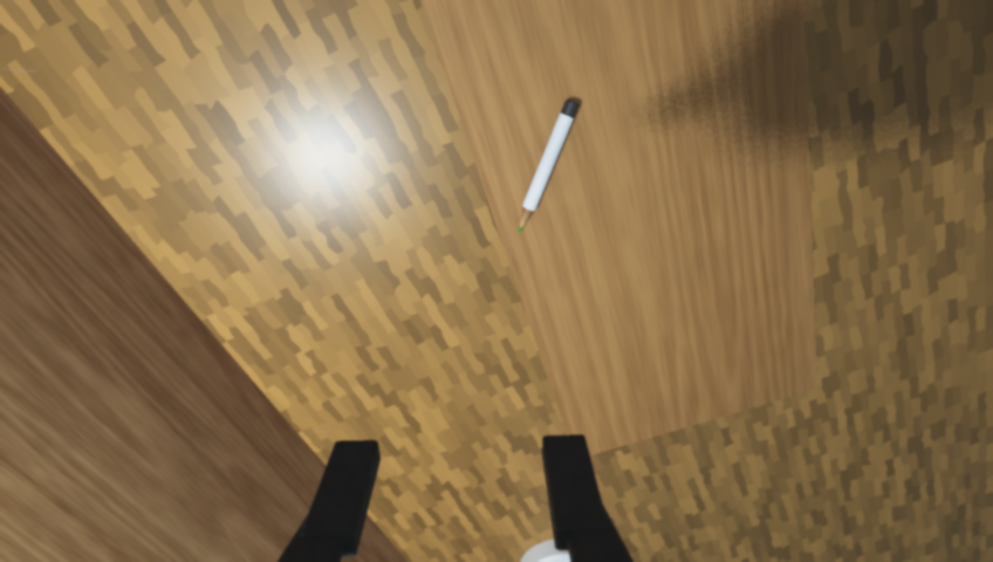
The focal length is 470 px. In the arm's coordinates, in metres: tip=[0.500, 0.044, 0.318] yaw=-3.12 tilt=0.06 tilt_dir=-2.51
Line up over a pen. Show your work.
Pen: pixel (548, 159)
Where the gripper would land: (460, 186)
Error right in the picture ~ 0.065 m
Error up in the picture ~ 0.021 m
Picture right, in the arm's axes = (cos(yaw), sin(yaw)) = (cos(-3.12), sin(-3.12)) = (-1.000, -0.022)
Picture up, in the arm's axes = (-sin(yaw), cos(yaw)) = (0.022, -1.000)
Move = error right * picture right + error up * picture up = 0.065 * (-1.000, -0.022) + 0.021 * (0.022, -1.000) = (-0.065, -0.022) m
Goal = tip + move = (0.500, 0.044) + (-0.065, -0.022) = (0.435, 0.022) m
Length of the move = sqrt((-0.065)**2 + (-0.022)**2) = 0.069 m
Lined up already (within 0.02 m)? 0.069 >= 0.02, so no
